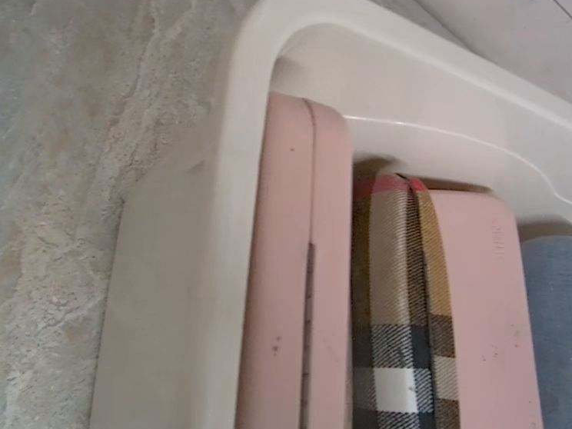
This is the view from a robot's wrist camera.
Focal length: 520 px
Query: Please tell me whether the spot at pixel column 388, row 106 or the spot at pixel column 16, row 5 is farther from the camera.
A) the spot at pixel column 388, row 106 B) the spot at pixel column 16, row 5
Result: B) the spot at pixel column 16, row 5
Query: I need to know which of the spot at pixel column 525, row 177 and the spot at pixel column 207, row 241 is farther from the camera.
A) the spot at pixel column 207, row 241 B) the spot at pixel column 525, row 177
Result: B) the spot at pixel column 525, row 177
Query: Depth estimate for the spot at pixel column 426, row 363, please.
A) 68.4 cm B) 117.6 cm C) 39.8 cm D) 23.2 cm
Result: D) 23.2 cm
